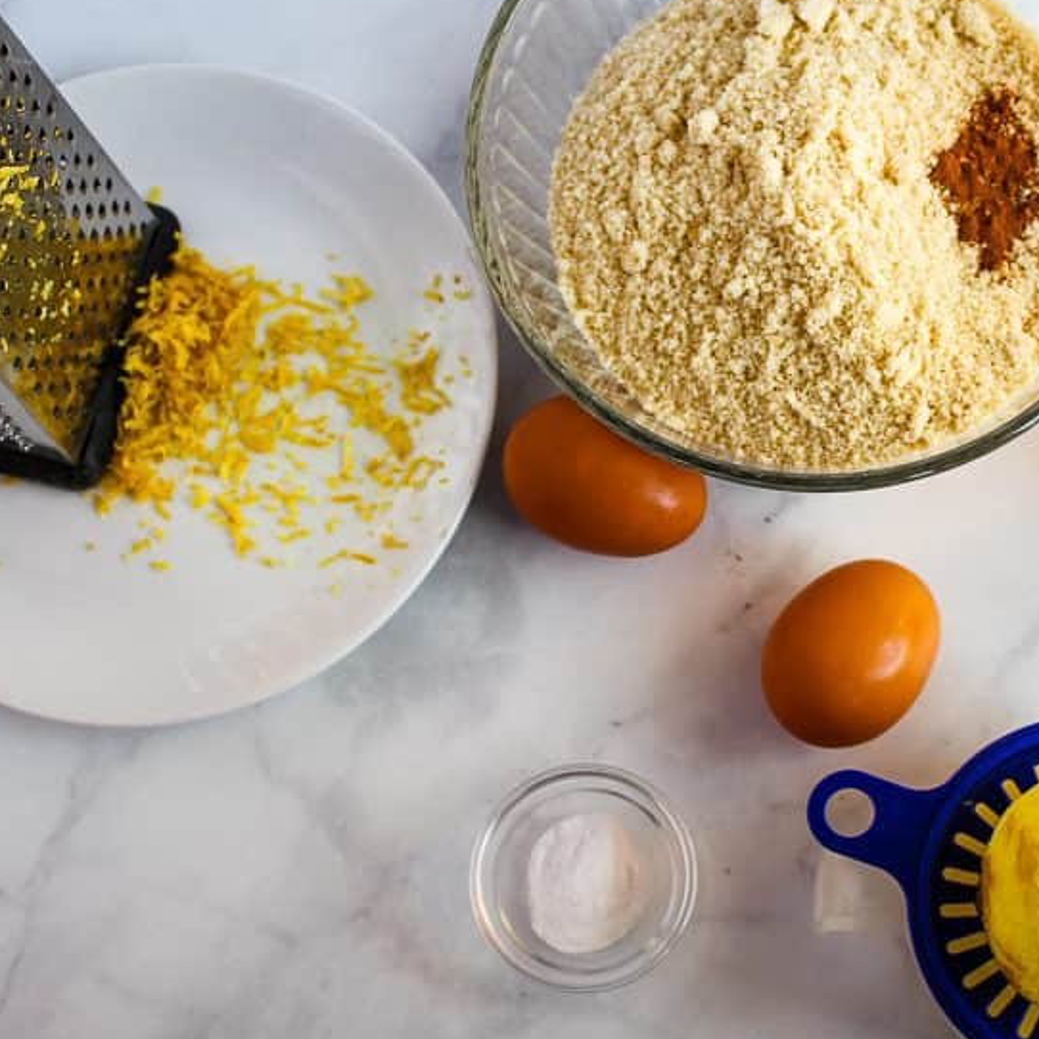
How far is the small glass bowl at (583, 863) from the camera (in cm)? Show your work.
Edges: (469, 881), (697, 879)
Real size ≈ 6.5 cm
Size in pixels = √((697 − 469)² + (881 − 879)²) = 228 px
Focal length ≈ 1770 px
Distance from the camera = focal length × real size ÷ size in pixels = 1770 × 6.5 ÷ 228 = 50.5 cm
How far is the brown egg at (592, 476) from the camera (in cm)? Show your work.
Edges: (506, 436), (686, 540)
Real size ≈ 5.7 cm
Size in pixels = √((686 − 506)² + (540 − 436)²) = 208 px
Distance from the camera = focal length × real size ÷ size in pixels = 1770 × 5.7 ÷ 208 = 48.5 cm
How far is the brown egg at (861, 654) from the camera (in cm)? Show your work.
Edges: (853, 560), (852, 747)
Real size ≈ 5.1 cm
Size in pixels = √((853 − 852)² + (747 − 560)²) = 187 px
Distance from the camera = focal length × real size ÷ size in pixels = 1770 × 5.1 ÷ 187 = 48.3 cm
